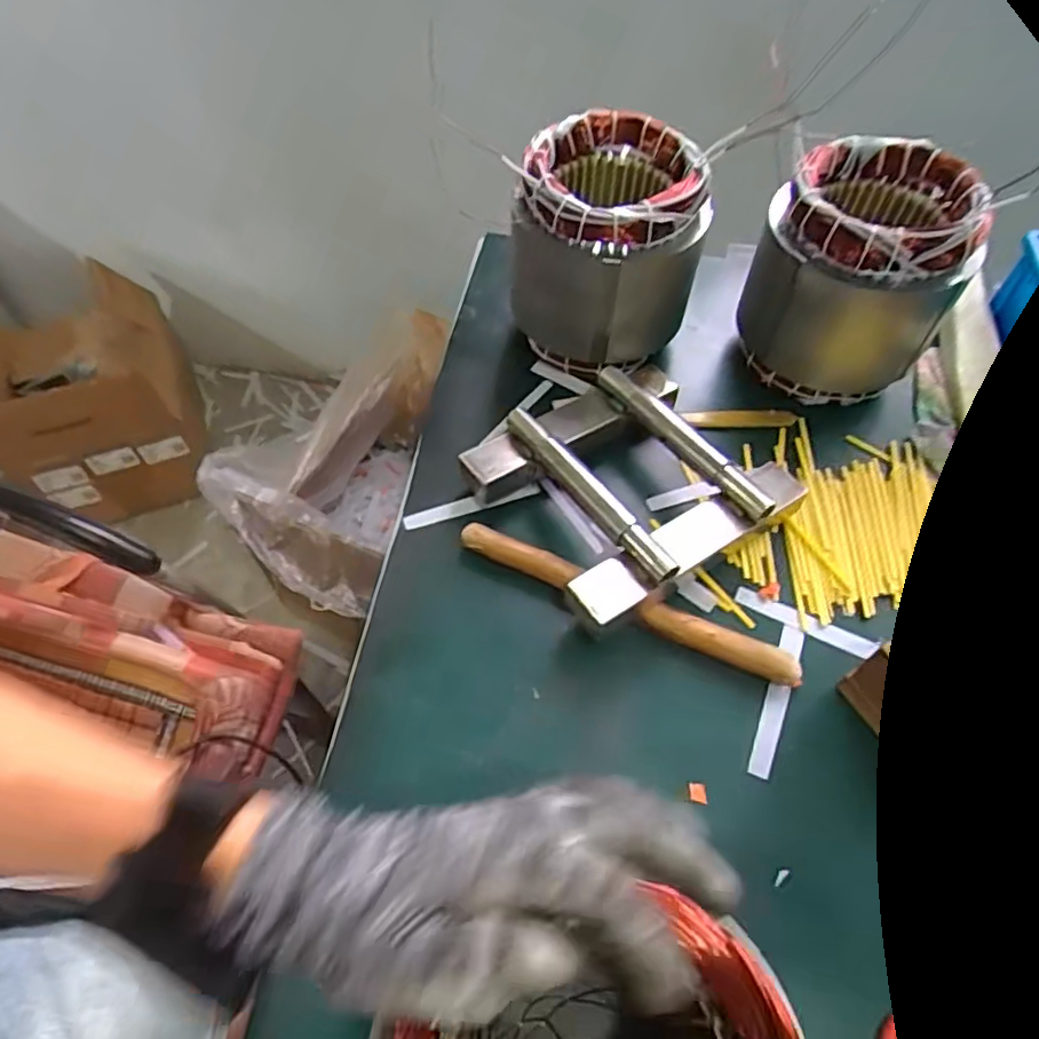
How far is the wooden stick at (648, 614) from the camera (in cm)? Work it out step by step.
Edge pixels: (461, 534), (801, 676)
Real size ≈ 26.2 cm
Size in the image = √((801 − 461)² + (676 − 534)²) = 368 px
Focal length ≈ 680 px
Depth = focal length × real size / size in the image = 680 × 26.2 / 368 = 48.4 cm
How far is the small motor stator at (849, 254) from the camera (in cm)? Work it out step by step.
Edge pixels: (861, 135), (861, 402)
Real size ≈ 22.3 cm
Size in the image = 402 − 135 = 267 px
Depth = focal length × real size / size in the image = 680 × 22.3 / 267 = 56.8 cm
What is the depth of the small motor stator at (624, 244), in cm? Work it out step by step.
Edge pixels: (590, 109), (590, 379)
Real size ≈ 22.9 cm
Size in the image = 379 − 109 = 270 px
Depth = focal length × real size / size in the image = 680 × 22.9 / 270 = 57.7 cm
